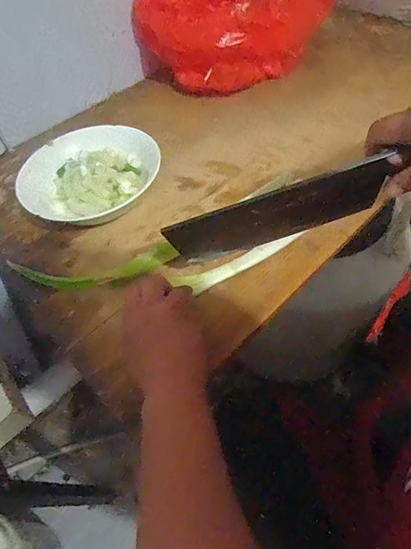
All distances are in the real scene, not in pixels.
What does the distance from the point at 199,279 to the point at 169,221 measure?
12.2 centimetres

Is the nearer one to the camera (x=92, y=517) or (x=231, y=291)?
(x=231, y=291)

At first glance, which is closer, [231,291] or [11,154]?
[231,291]

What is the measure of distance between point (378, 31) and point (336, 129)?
0.375 m

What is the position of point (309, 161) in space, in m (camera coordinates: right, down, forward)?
(0.168, -0.183, 0.569)

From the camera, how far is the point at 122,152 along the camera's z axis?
0.565m

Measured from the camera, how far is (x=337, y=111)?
635mm

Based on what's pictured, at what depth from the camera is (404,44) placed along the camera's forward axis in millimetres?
744

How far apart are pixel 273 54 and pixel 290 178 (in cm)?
32.5

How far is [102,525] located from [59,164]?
3.304 feet

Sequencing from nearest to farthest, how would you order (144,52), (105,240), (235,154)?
(105,240) → (235,154) → (144,52)

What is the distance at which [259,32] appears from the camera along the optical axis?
0.665 m

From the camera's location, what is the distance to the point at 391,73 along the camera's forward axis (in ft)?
2.271

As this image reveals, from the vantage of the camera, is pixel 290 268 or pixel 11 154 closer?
pixel 290 268

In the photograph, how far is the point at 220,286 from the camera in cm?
44.1

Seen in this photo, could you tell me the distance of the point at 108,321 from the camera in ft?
1.380

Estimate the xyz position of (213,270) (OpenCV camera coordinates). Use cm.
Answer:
(1.0, -0.5, 45.3)

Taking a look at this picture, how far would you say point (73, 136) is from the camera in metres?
0.571

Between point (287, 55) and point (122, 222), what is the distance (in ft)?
1.668

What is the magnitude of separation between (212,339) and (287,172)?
311 mm

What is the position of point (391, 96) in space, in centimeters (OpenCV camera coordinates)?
(34.8, -33.2, 65.6)

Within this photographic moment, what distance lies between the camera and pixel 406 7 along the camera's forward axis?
2.723 ft

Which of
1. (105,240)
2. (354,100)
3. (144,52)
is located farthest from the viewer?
(144,52)
